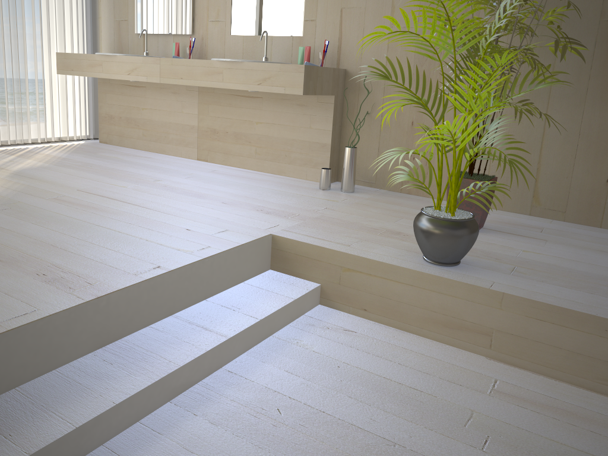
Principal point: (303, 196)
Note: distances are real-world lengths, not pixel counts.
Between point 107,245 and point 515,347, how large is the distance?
1.59 meters

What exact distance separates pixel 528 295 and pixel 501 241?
671mm

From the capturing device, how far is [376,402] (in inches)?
64.0

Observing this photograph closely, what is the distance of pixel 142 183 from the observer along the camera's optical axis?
128 inches

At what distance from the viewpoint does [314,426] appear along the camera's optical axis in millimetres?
1498

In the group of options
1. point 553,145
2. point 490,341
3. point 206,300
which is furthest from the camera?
point 553,145

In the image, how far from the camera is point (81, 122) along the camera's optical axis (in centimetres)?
474

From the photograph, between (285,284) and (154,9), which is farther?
(154,9)

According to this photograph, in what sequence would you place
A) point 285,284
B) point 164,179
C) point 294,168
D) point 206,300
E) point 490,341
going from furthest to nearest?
point 294,168 → point 164,179 → point 285,284 → point 206,300 → point 490,341

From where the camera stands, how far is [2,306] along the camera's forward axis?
1523 millimetres

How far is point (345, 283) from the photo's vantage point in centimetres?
222

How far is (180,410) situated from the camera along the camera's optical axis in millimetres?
1527

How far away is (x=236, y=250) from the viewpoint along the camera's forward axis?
2174 mm

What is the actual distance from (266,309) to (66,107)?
3.40 meters

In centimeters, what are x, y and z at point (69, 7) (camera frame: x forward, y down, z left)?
(442, -159, 197)

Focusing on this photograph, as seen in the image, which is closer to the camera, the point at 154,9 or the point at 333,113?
the point at 333,113

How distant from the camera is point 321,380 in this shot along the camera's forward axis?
1.73m

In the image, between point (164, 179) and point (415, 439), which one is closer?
point (415, 439)

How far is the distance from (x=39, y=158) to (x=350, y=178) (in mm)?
2308

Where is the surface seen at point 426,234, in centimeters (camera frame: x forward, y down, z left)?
(205, 15, -48)

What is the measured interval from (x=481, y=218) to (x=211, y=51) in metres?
2.54

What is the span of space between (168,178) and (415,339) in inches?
80.5

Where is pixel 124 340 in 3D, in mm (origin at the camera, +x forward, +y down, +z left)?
(1713, 469, 585)
